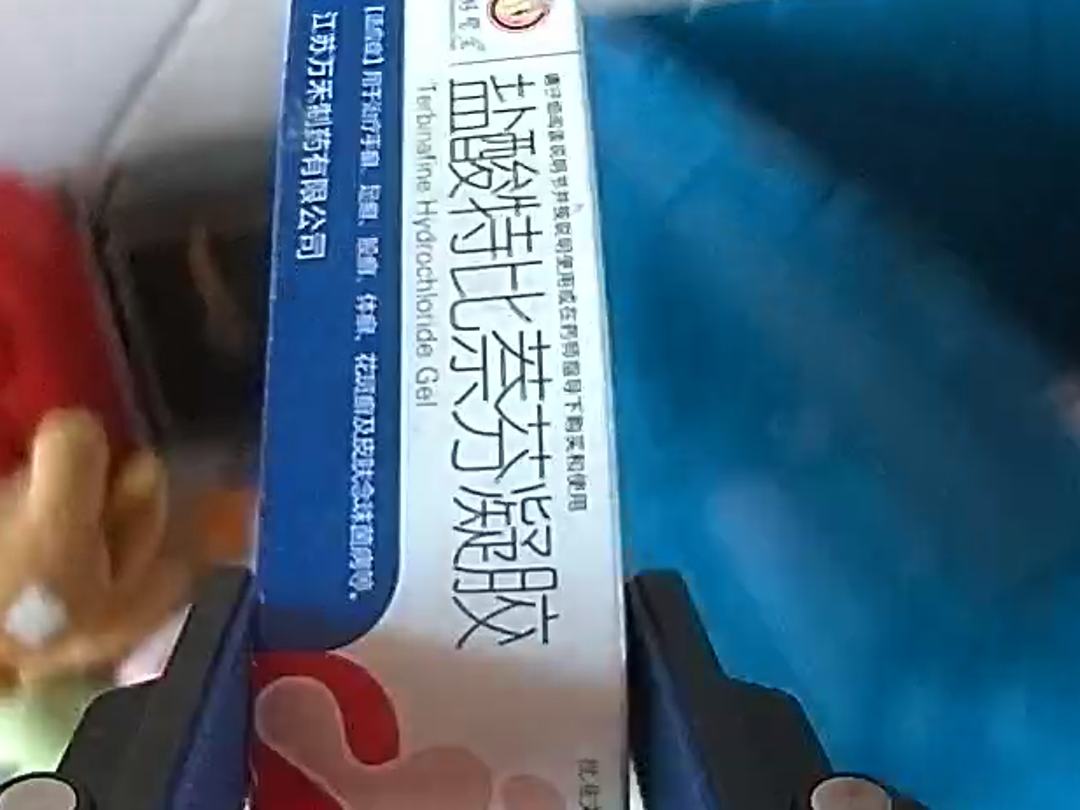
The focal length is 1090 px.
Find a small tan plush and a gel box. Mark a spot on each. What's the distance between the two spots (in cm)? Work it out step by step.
Small tan plush: pixel (48, 539), depth ≈ 41.9 cm
Gel box: pixel (441, 501), depth ≈ 10.9 cm
Gap across the image ≈ 17.9 cm
Depth gap = 41.9 - 10.9 = 31.0 cm
Distance = √(gap across the image² + depth gap²) = √(17.9² + 31.0²) = 35.8 cm
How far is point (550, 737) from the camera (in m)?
0.098
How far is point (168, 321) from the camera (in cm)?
66.3
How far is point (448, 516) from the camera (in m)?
0.108
